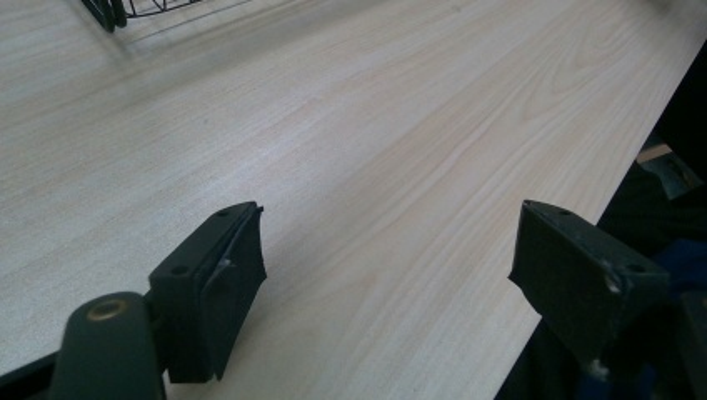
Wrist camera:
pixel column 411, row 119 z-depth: 18 centimetres
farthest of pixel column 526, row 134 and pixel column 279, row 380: pixel column 526, row 134
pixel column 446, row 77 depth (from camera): 20 centimetres
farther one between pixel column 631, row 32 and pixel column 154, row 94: pixel column 631, row 32
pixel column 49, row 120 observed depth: 12 centimetres
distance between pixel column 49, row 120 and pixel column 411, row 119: 15 centimetres
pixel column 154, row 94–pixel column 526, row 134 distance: 19 centimetres
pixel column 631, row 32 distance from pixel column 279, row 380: 37 centimetres
